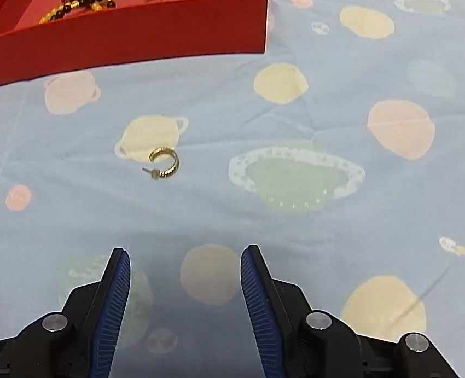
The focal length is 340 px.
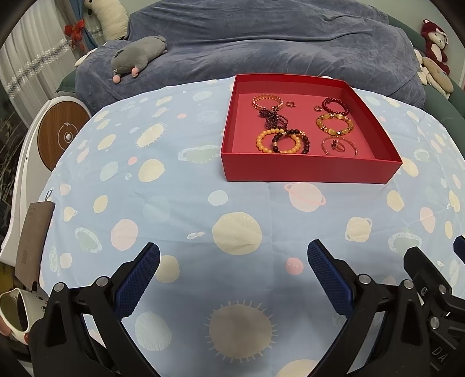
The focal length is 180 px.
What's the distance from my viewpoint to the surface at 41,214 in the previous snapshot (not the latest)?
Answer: 17.4 centimeters
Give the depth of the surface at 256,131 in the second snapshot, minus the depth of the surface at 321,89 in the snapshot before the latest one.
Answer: 7.4 centimeters
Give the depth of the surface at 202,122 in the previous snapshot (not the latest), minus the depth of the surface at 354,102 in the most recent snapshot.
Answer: -7.0 centimeters
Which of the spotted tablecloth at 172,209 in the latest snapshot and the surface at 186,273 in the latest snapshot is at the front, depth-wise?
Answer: the surface at 186,273 in the latest snapshot
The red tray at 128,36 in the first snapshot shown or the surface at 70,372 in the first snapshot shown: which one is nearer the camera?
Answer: the surface at 70,372 in the first snapshot shown
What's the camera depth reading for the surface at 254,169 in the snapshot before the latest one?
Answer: 18.2 centimeters
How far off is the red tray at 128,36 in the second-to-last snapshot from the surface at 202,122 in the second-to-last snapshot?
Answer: 7.9 centimeters
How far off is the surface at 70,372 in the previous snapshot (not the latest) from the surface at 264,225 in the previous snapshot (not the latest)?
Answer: 12.0 centimeters
